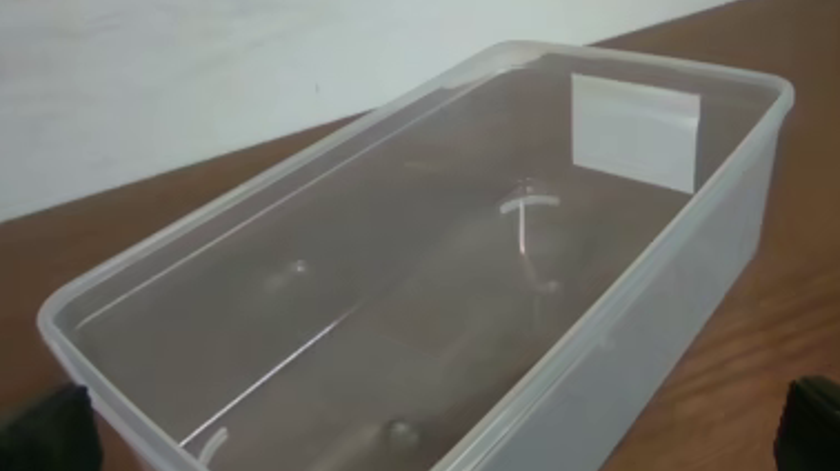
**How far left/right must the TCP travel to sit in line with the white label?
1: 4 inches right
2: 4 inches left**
1: 4 inches right

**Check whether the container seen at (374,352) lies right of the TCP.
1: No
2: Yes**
1: No

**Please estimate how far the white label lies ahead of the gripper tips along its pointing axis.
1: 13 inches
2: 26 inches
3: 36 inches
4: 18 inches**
1: 13 inches

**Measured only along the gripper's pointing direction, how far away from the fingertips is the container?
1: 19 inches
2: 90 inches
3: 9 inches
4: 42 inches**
3: 9 inches

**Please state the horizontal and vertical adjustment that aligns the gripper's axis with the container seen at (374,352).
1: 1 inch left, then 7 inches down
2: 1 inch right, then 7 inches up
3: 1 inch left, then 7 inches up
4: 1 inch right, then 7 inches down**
1: 1 inch left, then 7 inches down

